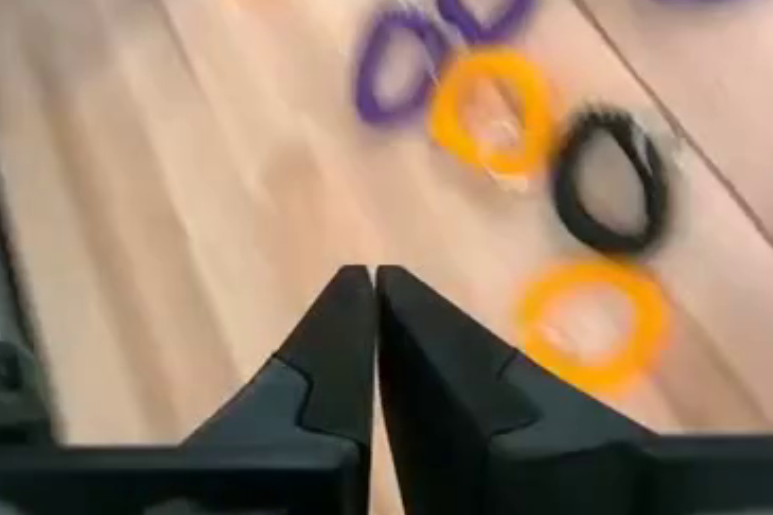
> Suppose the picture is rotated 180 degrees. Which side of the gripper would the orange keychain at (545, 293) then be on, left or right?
left
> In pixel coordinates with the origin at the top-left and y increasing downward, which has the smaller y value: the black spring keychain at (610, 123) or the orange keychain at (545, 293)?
the black spring keychain
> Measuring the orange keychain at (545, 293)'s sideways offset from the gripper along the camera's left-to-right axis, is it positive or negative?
positive
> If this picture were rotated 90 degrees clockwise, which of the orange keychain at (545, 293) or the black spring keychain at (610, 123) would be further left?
the orange keychain
